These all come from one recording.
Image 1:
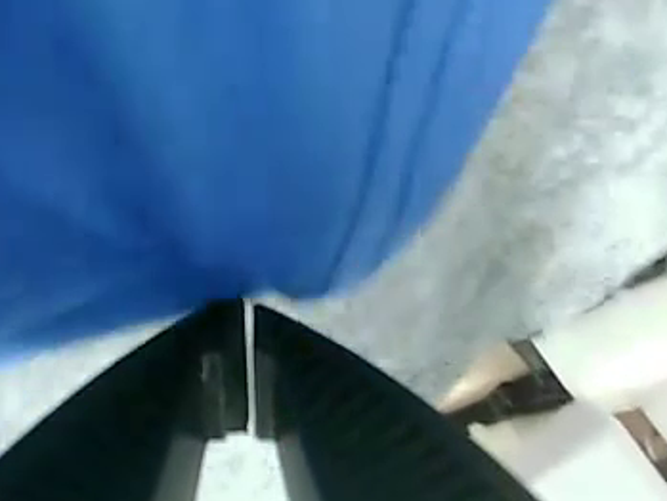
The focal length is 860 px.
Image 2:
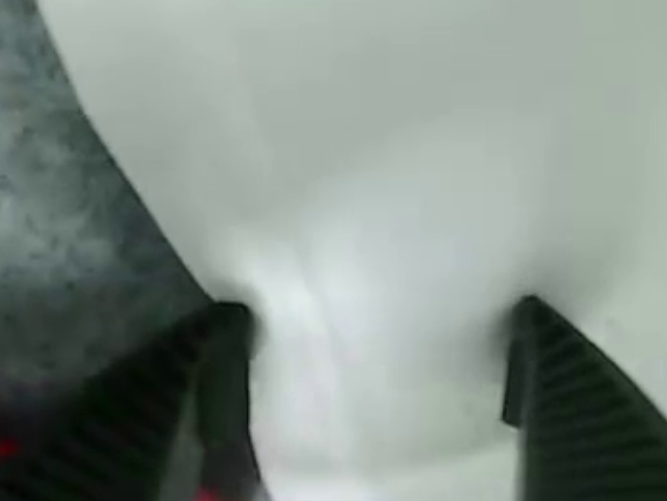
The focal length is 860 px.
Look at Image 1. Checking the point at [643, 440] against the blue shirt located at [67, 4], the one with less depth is the blue shirt located at [67, 4].
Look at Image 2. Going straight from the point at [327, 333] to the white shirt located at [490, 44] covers 46 mm.
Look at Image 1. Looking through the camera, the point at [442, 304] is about 170 mm away.
